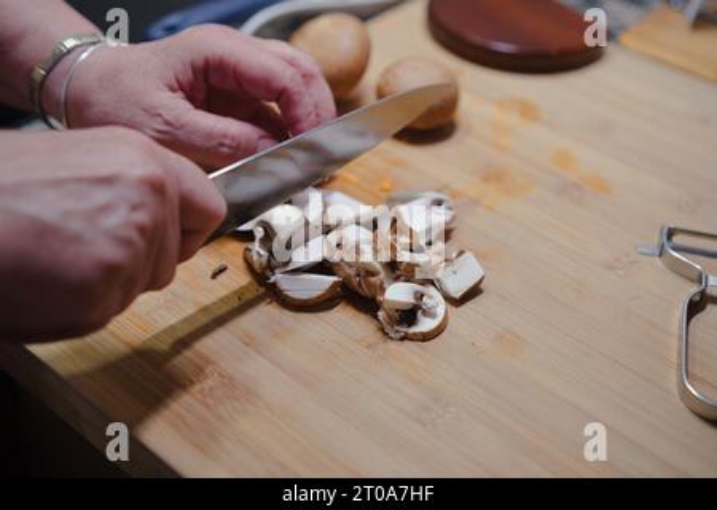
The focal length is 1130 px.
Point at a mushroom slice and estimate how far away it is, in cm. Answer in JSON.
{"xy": [306, 289], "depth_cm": 68.6}
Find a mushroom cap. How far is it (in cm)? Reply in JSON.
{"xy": [336, 48], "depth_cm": 82.3}
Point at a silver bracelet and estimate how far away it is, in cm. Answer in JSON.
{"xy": [51, 66], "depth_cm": 73.6}
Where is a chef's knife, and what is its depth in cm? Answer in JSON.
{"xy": [313, 155], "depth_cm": 71.0}
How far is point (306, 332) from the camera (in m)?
0.679
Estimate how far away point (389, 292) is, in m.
0.678
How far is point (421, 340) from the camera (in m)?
0.678
